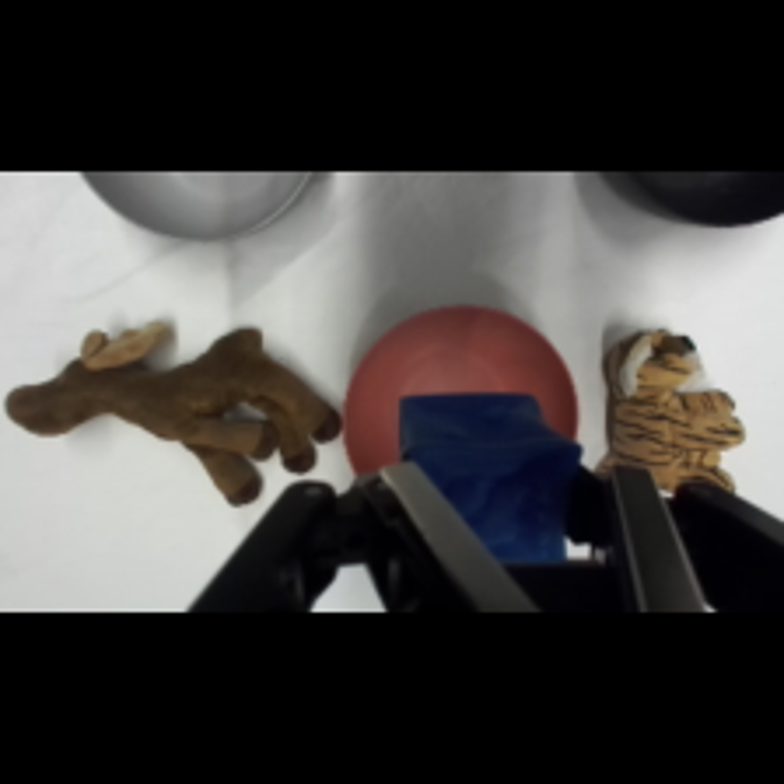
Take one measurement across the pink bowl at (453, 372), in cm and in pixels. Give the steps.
True size: about 16.6 cm
Edge pixels: (344, 401), (565, 364)
Size in pixels = sqrt((565 - 344)^2 + (401 - 364)^2) = 224 px
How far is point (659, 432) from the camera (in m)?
0.325
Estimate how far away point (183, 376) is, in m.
0.319
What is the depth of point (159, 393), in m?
0.313
